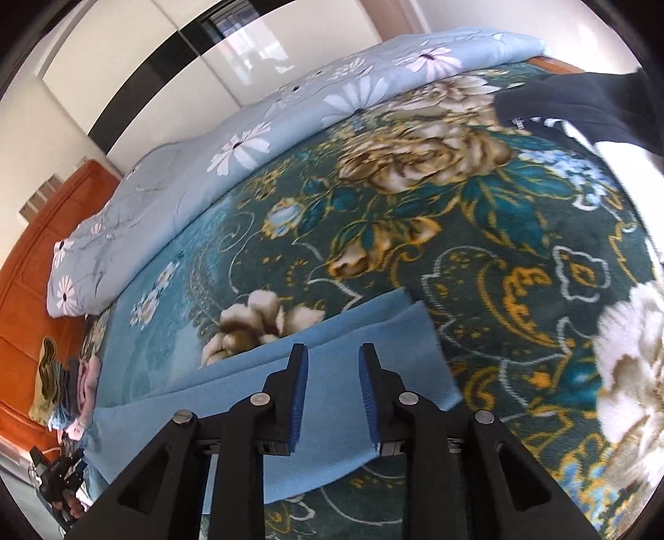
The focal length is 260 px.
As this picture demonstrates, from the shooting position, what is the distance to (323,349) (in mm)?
178

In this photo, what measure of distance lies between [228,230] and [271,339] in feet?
0.821

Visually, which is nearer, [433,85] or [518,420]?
[518,420]

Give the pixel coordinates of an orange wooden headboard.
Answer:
(37, 258)

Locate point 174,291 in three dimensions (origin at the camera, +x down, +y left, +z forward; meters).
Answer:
(0.011, 0.276, 0.392)

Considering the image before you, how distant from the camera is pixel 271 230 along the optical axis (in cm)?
32.3

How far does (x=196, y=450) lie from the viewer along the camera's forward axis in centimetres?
5.6

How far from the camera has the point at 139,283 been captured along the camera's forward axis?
555 millimetres

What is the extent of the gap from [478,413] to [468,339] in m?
0.089

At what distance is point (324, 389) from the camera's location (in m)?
0.160

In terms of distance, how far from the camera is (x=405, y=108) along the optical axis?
13.96 inches

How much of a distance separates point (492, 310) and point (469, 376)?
47 mm

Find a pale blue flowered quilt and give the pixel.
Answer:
[248,133]

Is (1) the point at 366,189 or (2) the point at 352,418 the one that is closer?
(2) the point at 352,418

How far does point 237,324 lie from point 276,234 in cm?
12.2

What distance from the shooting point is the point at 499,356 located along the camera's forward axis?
12.8 cm

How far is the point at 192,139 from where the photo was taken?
1.244m

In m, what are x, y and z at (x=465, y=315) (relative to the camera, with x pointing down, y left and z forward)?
(0.020, -0.090, 0.153)

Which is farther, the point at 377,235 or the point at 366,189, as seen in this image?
the point at 366,189

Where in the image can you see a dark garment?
[581, 104]
